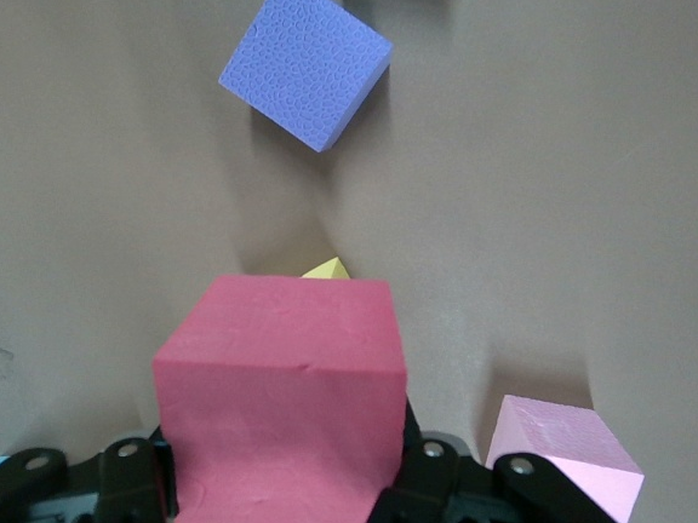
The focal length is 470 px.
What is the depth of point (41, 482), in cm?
10.0
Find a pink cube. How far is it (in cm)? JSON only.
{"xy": [565, 450], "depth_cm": 26.1}
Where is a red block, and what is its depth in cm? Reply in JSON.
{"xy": [280, 390], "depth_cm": 11.0}
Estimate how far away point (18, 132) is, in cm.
30.6
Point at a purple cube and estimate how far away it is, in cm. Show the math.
Location: (304, 59)
Edge pixels: (266, 116), (342, 8)
Size in the image = √((342 - 266)² + (116 - 8)²) = 132 px
Actual size ≈ 6.0 cm
Distance from the camera = focal length · actual size / size in the image = 470 · 6.0 / 132 = 21.4 cm
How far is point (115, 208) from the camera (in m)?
0.31
